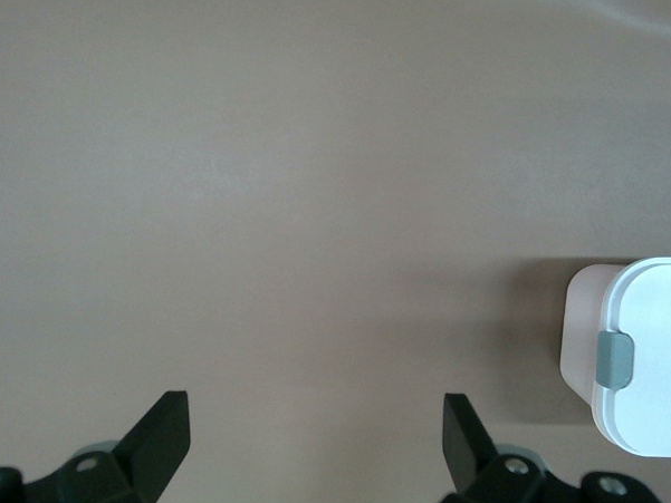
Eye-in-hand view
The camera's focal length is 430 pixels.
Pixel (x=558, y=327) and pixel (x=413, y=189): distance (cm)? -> 30.7
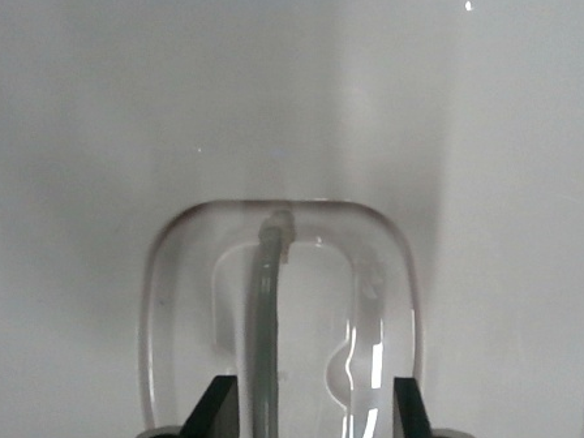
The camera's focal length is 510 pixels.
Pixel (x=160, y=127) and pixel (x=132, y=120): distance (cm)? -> 0.9
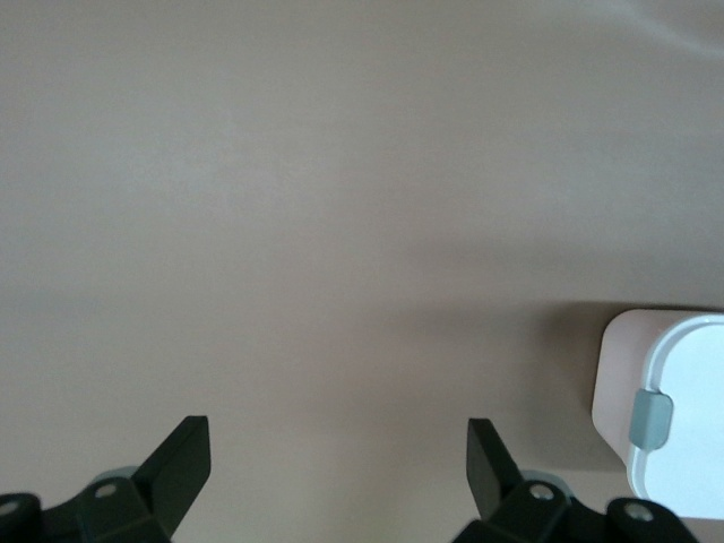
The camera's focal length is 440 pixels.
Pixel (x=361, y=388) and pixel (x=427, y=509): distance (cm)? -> 22.0
